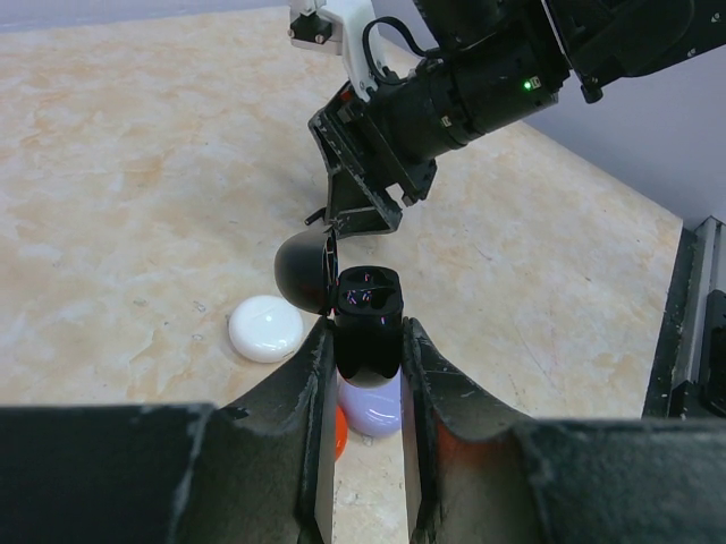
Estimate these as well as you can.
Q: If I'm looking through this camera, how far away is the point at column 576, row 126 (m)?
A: Around 0.712 m.
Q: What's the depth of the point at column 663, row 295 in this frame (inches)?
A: Around 19.4 in.
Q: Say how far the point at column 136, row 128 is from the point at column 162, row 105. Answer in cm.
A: Around 5.0 cm.
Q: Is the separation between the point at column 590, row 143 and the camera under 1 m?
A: Yes.
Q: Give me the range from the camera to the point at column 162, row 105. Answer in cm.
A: Around 44.8 cm.
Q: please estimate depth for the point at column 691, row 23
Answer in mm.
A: Around 221 mm.
